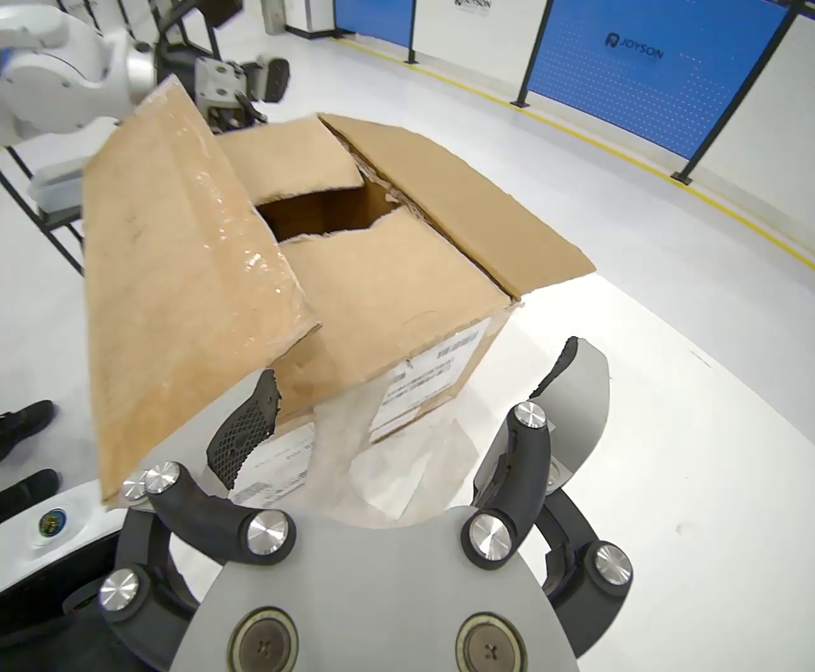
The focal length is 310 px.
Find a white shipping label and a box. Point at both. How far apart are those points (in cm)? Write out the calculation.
White shipping label: at (431, 371), depth ≈ 21.1 cm
Box: at (377, 258), depth ≈ 21.5 cm
Difference across the image ≈ 8.7 cm
Depth difference = 21.5 - 21.1 = 0.4 cm
Straight-line distance = √(difference across the image² + depth difference²) = √(8.7² + 0.4²) = 8.7 cm
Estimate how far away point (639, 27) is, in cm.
170.9
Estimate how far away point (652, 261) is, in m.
1.440
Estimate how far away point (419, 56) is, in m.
3.073
